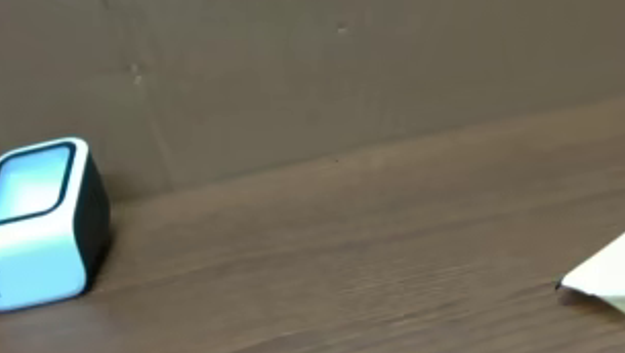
Question: Let me know whether point (x=242, y=317) is farther from the camera than 200 millimeters.
Answer: yes

Question: Work out how far point (x=242, y=341) is from the camera's viewpoint. (in mm)
Answer: approximately 430 millimeters

Question: Distance of point (x=425, y=140) from the lens? (in mm)
Answer: approximately 629 millimeters

Question: What distance separates point (x=29, y=81) from point (x=171, y=85)? (in mm)
Answer: approximately 130 millimeters

